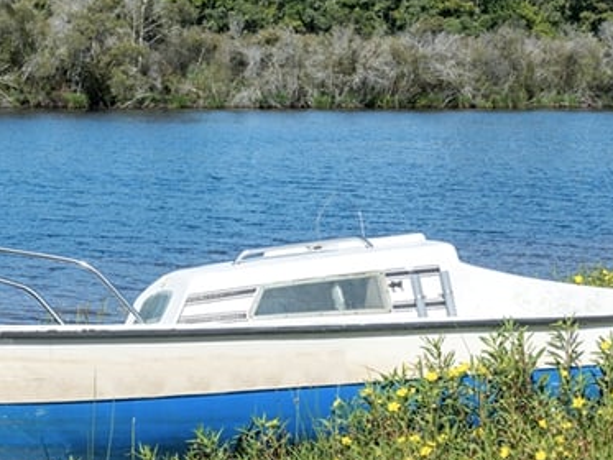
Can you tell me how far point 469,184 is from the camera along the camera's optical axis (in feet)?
153

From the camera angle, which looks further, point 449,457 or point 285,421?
point 285,421

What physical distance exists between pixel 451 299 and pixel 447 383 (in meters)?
2.55

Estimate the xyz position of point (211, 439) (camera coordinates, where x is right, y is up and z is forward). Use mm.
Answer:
(-634, -1398, 9886)

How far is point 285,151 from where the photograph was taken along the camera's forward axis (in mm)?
60503

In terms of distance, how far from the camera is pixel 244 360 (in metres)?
11.1

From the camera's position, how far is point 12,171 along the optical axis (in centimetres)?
4920

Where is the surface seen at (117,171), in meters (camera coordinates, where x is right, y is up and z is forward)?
(-6.40, 1.98, 50.72)

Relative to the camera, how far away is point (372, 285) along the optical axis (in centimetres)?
1211

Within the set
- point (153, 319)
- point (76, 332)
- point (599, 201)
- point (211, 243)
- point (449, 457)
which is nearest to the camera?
point (449, 457)

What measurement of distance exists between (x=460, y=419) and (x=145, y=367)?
2555mm

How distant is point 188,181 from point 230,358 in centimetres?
3623

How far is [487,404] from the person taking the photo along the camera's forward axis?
974 centimetres

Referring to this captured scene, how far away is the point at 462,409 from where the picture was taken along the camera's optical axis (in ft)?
32.0

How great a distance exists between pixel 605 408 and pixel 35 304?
46.5 ft

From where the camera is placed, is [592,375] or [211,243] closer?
[592,375]

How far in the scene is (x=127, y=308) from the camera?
12034 mm

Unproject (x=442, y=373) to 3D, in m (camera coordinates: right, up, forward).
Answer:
(0.90, -0.95, 9.72)

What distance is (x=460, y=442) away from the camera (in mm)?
9372

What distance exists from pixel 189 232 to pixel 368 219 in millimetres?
5702

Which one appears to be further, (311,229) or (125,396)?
(311,229)

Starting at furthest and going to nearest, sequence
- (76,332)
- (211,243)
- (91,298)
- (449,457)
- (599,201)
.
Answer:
(599,201), (211,243), (91,298), (76,332), (449,457)

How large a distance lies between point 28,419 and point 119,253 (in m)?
19.0
